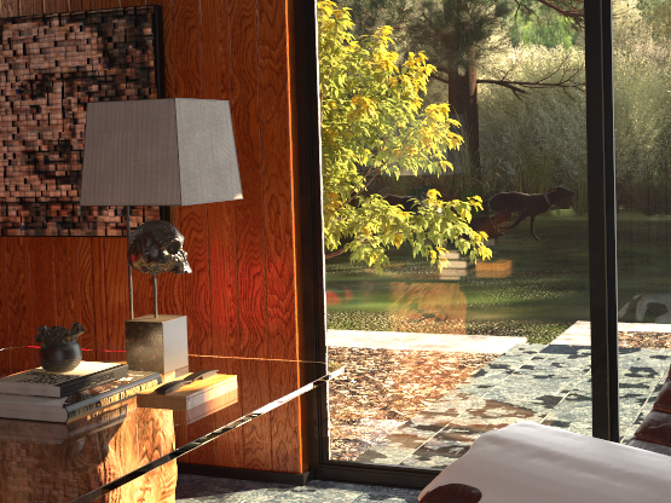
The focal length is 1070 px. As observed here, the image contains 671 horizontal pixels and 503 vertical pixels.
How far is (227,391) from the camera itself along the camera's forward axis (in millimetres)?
2671

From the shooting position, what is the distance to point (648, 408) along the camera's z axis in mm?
3557

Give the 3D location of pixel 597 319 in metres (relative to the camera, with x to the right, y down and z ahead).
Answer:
(0.87, 0.23, 3.55)

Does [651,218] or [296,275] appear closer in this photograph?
[651,218]

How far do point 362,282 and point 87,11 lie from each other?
1.48 meters

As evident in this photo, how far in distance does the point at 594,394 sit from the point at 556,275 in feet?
1.37

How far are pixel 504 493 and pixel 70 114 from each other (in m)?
2.53

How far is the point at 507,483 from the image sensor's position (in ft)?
7.69

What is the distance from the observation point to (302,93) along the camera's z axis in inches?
153

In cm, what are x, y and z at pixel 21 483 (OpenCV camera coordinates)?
(-57, 42, 201)

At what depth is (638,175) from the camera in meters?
3.49

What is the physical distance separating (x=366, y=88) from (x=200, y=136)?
3.66 ft

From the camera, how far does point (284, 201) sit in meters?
3.90

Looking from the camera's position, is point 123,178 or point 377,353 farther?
point 377,353

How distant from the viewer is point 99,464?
82.8 inches

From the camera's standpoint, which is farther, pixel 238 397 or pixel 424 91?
pixel 424 91

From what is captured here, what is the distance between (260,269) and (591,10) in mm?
1499

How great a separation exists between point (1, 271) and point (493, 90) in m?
2.18

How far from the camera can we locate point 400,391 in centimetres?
388

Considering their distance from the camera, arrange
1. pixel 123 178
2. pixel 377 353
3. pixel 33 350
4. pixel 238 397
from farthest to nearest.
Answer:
pixel 377 353 > pixel 33 350 > pixel 123 178 > pixel 238 397

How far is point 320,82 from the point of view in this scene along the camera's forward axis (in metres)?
3.88

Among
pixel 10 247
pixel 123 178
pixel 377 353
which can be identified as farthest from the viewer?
pixel 10 247

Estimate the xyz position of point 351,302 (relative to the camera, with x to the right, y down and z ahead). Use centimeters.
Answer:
(6, 19, 392)
